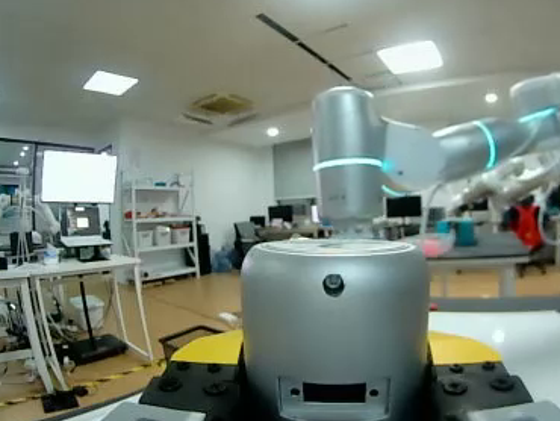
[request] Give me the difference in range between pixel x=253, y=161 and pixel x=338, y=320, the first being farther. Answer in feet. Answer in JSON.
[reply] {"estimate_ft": 20.1}
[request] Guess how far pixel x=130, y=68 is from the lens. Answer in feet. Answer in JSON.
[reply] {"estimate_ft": 10.2}
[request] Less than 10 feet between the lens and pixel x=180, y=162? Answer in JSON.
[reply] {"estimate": false}
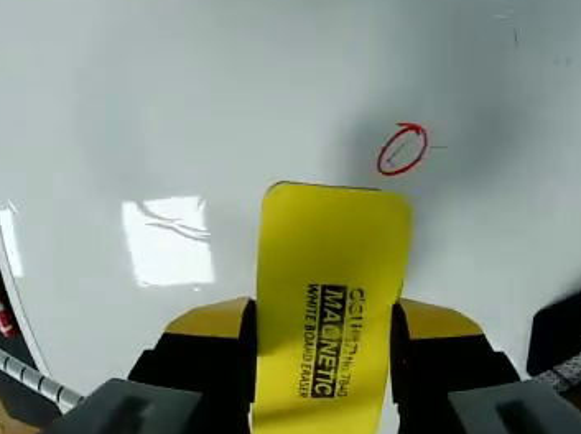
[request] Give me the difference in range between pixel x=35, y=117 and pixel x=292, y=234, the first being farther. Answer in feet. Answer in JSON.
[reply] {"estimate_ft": 0.4}
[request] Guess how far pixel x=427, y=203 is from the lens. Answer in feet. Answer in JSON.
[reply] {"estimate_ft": 0.7}
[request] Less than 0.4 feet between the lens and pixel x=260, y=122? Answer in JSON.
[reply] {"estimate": false}
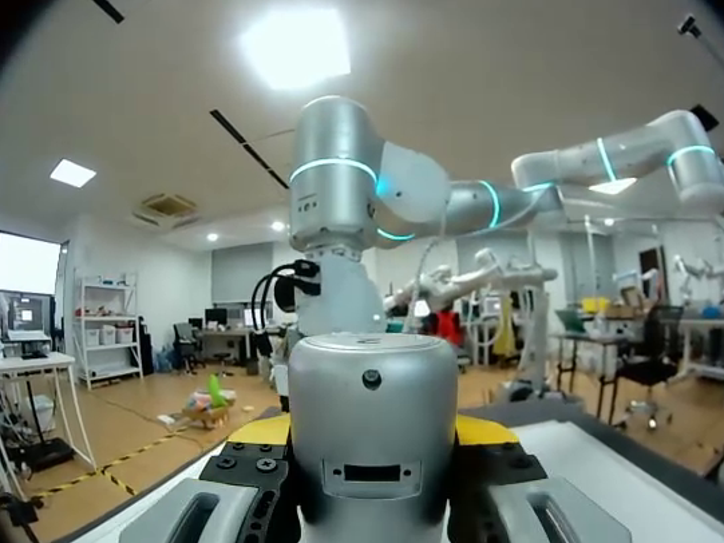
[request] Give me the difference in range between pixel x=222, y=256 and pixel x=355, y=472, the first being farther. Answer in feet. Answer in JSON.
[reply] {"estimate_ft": 16.7}
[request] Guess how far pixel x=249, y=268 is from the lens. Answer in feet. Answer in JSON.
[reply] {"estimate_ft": 16.6}
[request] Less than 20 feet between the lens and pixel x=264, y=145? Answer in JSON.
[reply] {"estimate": true}
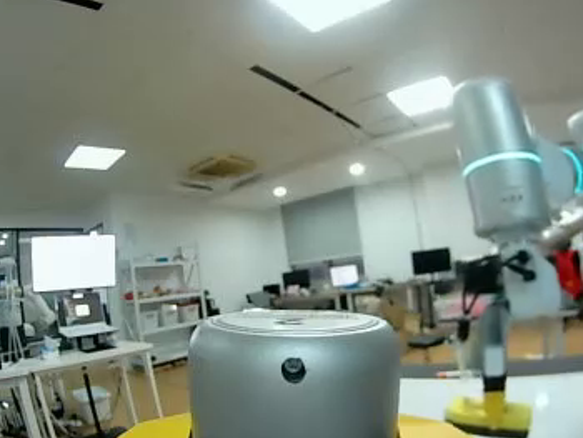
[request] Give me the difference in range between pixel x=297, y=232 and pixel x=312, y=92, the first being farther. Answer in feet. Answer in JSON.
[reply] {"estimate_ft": 9.8}
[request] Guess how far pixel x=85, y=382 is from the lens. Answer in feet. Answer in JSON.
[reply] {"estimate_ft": 6.3}
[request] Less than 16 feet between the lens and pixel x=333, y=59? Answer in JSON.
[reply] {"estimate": true}
